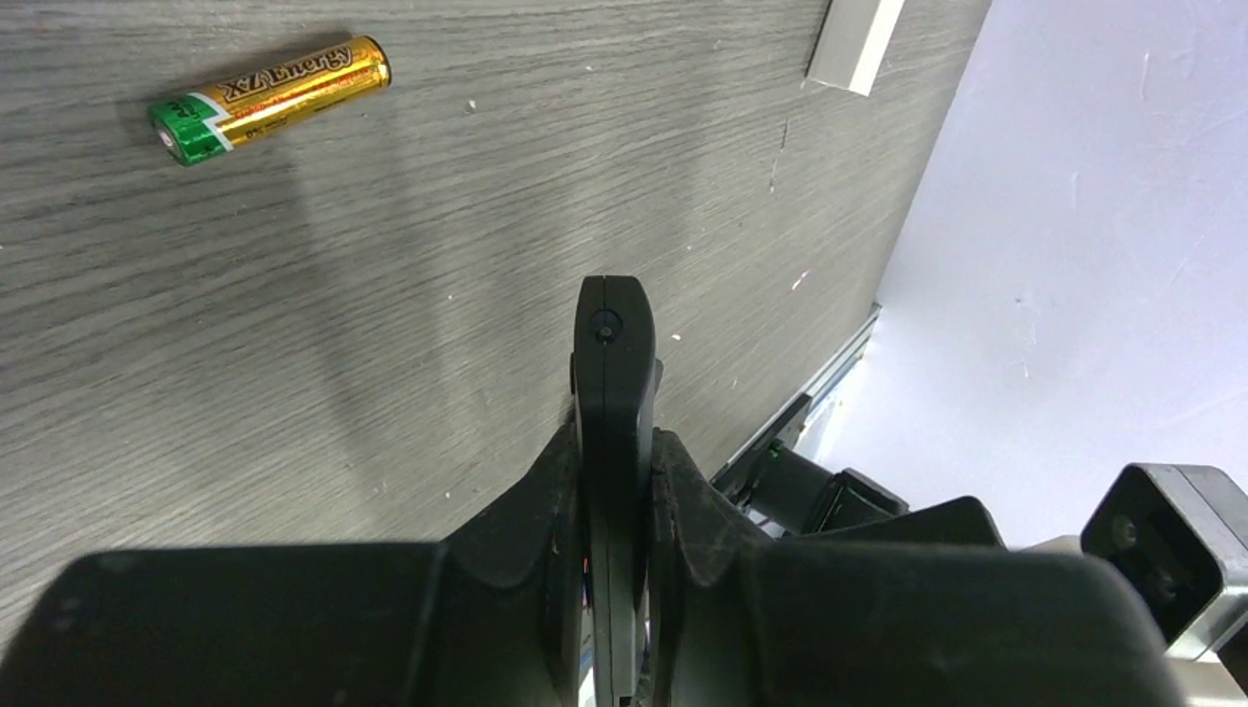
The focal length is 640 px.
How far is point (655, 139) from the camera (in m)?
0.230
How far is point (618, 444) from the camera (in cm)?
9.9
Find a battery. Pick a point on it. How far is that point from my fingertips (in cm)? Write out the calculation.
Where the fingertips would meet: pixel (610, 433), depth ≈ 14.9 cm
Battery: pixel (240, 109), depth ≈ 10.8 cm
Forward = object depth - fingertip depth = 10.8 - 14.9 = -4.1 cm
Right of the fingertips ≈ -6.3 cm
Down from the fingertips ≈ -6.0 cm
Straight-line distance = sqrt(forward^2 + right^2 + down^2) = sqrt((-4.1)^2 + (-6.3)^2 + (-6.0)^2) = 9.6 cm
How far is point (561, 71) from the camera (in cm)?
17.8
